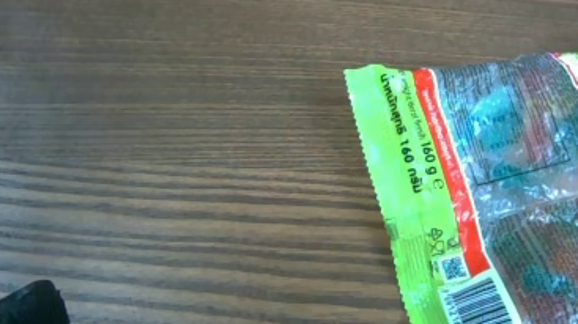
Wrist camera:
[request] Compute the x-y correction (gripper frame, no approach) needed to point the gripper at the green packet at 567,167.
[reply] The sideways and vertical offset from the gripper's axis to the green packet at 567,167 is 9.8 centimeters right and 3.6 centimeters down.
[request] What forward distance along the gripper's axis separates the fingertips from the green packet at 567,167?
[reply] The remaining forward travel before the fingers are even with the green packet at 567,167 is 11.2 centimeters.
